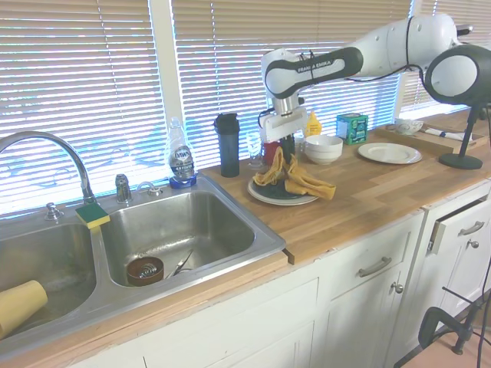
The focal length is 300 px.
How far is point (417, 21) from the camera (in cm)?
60.5
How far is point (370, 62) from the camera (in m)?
0.670
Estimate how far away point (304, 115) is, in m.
1.002
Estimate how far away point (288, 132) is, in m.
0.965
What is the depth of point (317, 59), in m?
0.708
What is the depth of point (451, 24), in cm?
58.6
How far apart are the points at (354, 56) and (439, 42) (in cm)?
15.9
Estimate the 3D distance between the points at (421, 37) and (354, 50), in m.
0.128
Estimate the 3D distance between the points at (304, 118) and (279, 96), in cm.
23.4
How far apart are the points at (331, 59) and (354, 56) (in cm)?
5.0
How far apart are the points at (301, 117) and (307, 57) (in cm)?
20.5
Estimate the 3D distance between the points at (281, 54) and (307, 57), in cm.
7.8
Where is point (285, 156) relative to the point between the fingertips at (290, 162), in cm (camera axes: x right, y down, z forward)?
-1.7, -1.7, -1.0
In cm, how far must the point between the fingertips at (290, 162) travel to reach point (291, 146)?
5.5
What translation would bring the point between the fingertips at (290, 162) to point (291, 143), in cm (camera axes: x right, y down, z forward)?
0.1, -5.8, -2.6
